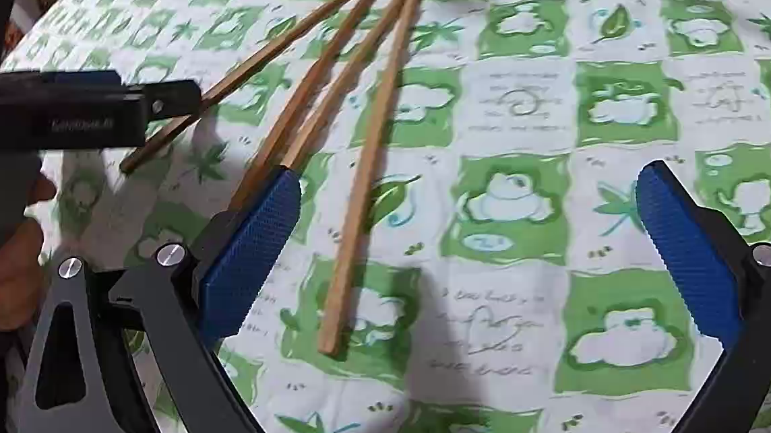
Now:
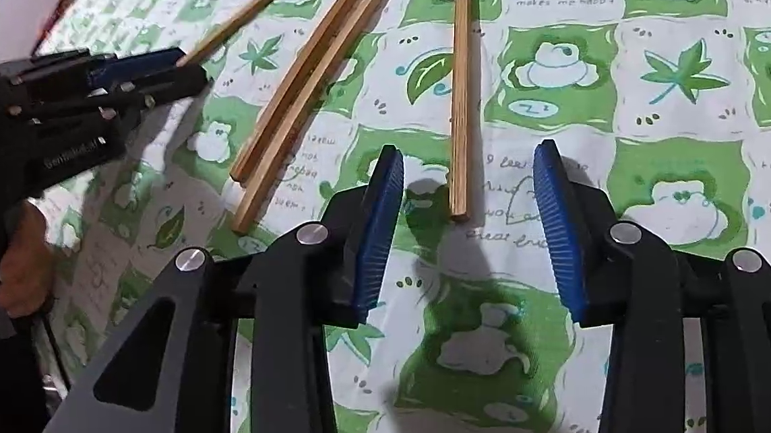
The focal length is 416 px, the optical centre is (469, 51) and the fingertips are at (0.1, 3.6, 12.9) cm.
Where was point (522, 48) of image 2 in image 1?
[475, 178]
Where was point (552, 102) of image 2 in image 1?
[507, 235]
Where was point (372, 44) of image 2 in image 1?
[322, 164]
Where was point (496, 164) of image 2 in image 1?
[451, 296]
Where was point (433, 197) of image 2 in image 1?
[393, 329]
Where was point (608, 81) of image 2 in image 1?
[561, 215]
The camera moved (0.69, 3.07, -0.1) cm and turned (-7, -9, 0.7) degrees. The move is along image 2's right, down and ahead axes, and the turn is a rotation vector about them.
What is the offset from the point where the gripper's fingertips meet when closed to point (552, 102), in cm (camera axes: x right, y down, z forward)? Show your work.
In image 1: (507, 235)
Lens distortion: too large to triangulate
Depth by eye: about 13.8 cm
Right of the camera = (x - centre x) * depth / focal length = (552 - 469) * 13.8 / 416 = 2.8 cm
Down from the camera = (y - centre y) * depth / focal length = (102 - 51) * 13.8 / 416 = 1.7 cm
Offset = (right, down, depth) - fingertips = (2.8, 1.7, 13.8) - (0.1, 3.6, 12.9) = (2.7, -1.9, 0.9) cm
Would closing now pinch that exact spot? maybe
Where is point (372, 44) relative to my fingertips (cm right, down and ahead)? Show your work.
In image 1: (322, 164)
Lens distortion: too large to triangulate
Depth by eye: about 17.6 cm
Right of the camera = (x - centre x) * depth / focal length = (372 - 469) * 17.6 / 416 = -4.1 cm
Down from the camera = (y - centre y) * depth / focal length = (44 - 51) * 17.6 / 416 = -0.3 cm
Offset = (right, down, depth) - fingertips = (-4.1, -0.3, 17.6) - (0.1, 3.6, 12.9) = (-4.2, -3.9, 4.7) cm
Would closing now pinch that exact spot? no
